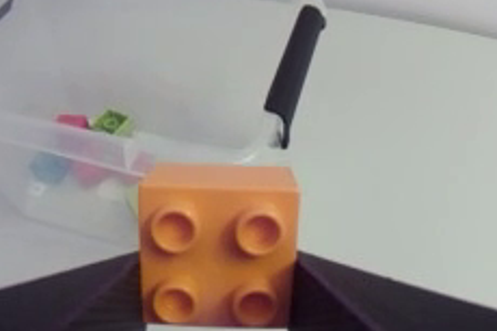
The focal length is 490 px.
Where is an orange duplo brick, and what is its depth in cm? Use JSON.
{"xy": [223, 243], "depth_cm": 9.3}
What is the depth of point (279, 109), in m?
0.261
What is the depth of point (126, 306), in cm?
8.2
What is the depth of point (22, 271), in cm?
40.4
